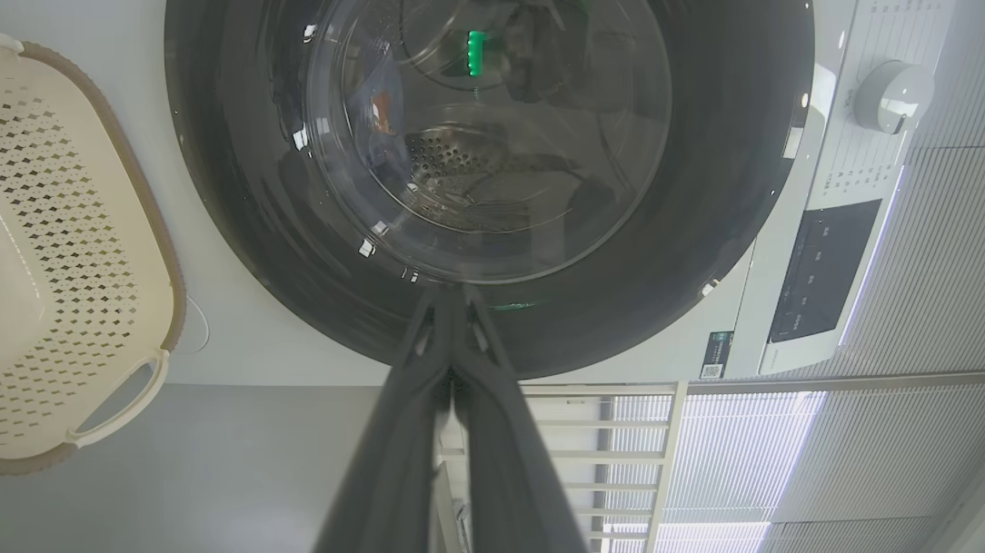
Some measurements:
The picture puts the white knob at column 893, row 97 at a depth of 333 mm.
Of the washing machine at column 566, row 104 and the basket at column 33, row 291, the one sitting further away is the basket.
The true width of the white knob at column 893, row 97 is 54 mm.
